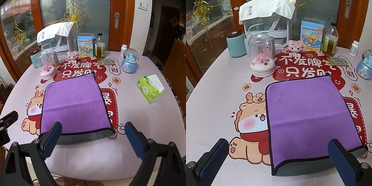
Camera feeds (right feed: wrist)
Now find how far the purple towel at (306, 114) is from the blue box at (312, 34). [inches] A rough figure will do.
Around 18 in
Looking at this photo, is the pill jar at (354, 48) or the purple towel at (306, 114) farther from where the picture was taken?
The pill jar
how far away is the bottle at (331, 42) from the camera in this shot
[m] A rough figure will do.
Around 0.55 m
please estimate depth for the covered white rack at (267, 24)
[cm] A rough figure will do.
Around 57 cm
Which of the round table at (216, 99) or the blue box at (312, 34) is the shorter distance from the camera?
The round table
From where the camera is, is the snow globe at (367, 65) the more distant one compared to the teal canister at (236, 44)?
No
